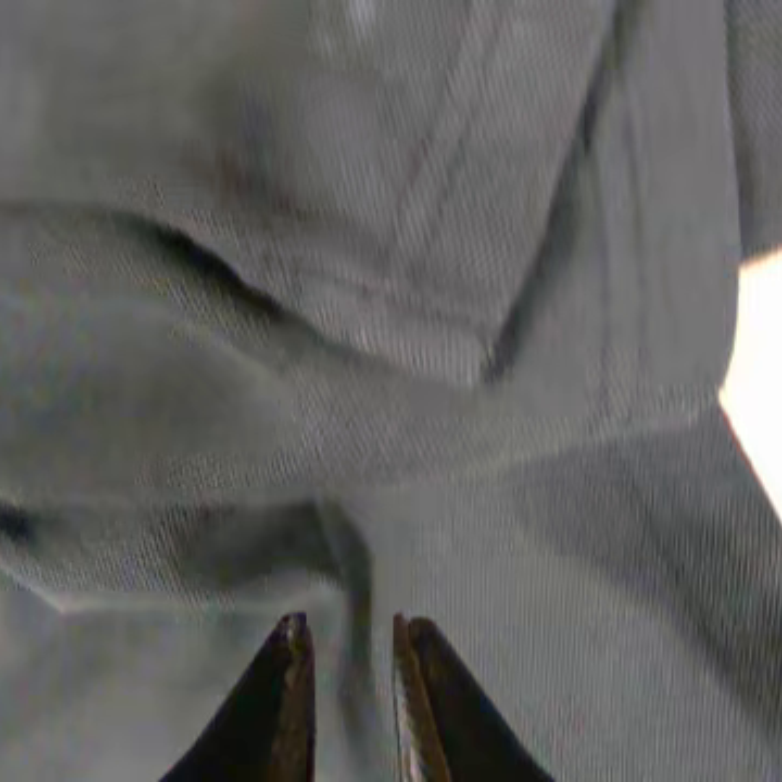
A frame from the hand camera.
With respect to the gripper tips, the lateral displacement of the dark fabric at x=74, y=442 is 0.060m to the left.
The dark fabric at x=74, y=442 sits 0.143m from the camera.
